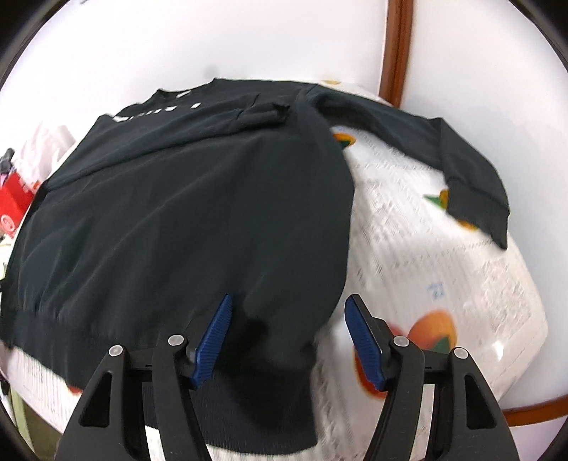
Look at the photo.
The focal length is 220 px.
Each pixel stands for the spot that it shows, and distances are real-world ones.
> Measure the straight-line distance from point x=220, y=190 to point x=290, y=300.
~0.109 m.
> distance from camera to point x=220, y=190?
~0.174 m.
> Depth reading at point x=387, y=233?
~0.177 m.
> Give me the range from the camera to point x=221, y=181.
~0.180 m.
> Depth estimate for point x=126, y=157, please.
~0.255 m.
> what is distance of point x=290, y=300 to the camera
~0.123 m.
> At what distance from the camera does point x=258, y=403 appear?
~0.089 m.
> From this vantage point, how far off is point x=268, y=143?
~0.219 m.
